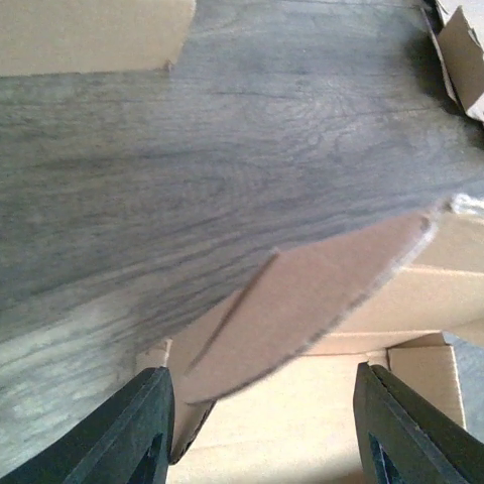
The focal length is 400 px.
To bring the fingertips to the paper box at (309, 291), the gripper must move one centimetre right, three centimetres up and zero centimetres back.
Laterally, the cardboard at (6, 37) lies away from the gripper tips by thirteen centimetres left.
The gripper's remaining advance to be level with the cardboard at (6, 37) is fifteen centimetres.
